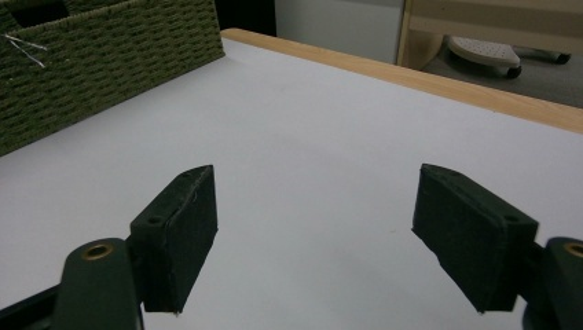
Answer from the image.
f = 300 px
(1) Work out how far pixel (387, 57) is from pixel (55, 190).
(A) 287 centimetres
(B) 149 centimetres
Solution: B
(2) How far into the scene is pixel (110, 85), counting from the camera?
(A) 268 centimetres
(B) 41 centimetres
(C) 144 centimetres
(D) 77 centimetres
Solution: B
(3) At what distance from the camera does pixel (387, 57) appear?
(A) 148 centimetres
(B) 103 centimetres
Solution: A
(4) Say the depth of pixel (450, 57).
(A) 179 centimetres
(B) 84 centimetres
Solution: A
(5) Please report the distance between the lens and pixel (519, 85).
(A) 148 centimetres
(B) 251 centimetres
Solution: A
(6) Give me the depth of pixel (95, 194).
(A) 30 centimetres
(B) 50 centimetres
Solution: A
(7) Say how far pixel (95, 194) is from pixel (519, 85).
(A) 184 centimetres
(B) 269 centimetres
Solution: A
